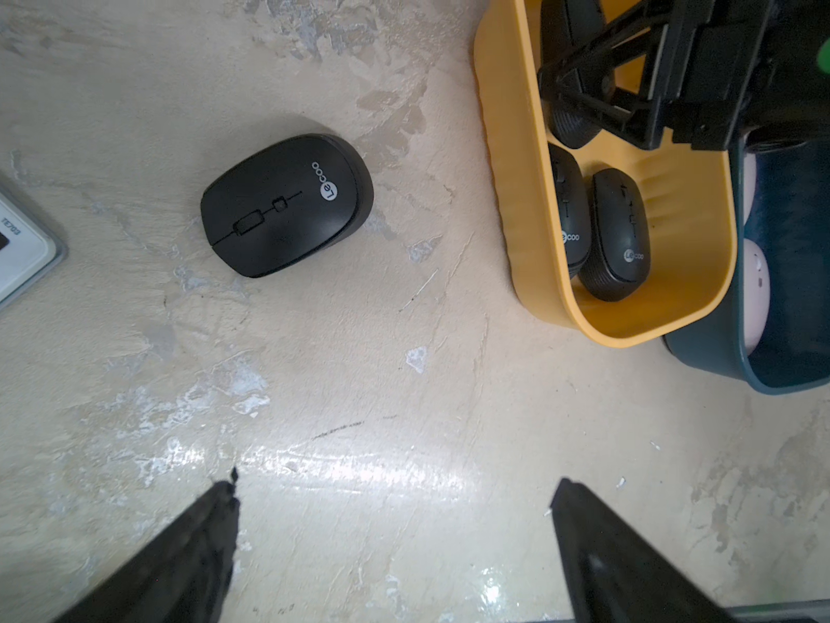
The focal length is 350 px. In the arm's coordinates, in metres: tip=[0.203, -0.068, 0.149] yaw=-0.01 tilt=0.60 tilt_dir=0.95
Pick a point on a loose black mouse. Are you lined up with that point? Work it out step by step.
Loose black mouse: at (288, 205)
Where the gripper would land if it went straight down: (329, 391)
Error right in the picture ≈ -0.026 m
Error up in the picture ≈ 0.100 m
Picture right, in the arm's axes = (cos(yaw), sin(yaw)) = (cos(-0.01), sin(-0.01)) = (1.000, -0.010)
Picture up, in the arm's axes = (-sin(yaw), cos(yaw)) = (0.010, 1.000)
Move = error right × picture right + error up × picture up = -0.026 × (1.000, -0.010) + 0.100 × (0.010, 1.000) = (-0.025, 0.100) m
Target = tip + move = (0.203, -0.068) + (-0.025, 0.100) = (0.178, 0.032) m
Distance to move = √((-0.025)² + 0.100²) = 0.103 m
Lined up (within 0.02 m)? 0.103 ≥ 0.02, so no
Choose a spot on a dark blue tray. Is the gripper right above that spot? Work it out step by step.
Dark blue tray: at (801, 270)
Where the gripper would land if it went straight down: (329, 391)
Error right in the picture ≈ 0.418 m
Error up in the picture ≈ 0.077 m
Picture right, in the arm's axes = (cos(yaw), sin(yaw)) = (cos(-0.01), sin(-0.01)) = (1.000, -0.010)
Picture up, in the arm's axes = (-sin(yaw), cos(yaw)) = (0.010, 1.000)
Move = error right × picture right + error up × picture up = 0.418 × (1.000, -0.010) + 0.077 × (0.010, 1.000) = (0.419, 0.073) m
Target = tip + move = (0.203, -0.068) + (0.419, 0.073) = (0.622, 0.005) m
Distance to move = √(0.419² + 0.073²) = 0.425 m
Lined up (within 0.02 m)? 0.425 ≥ 0.02, so no
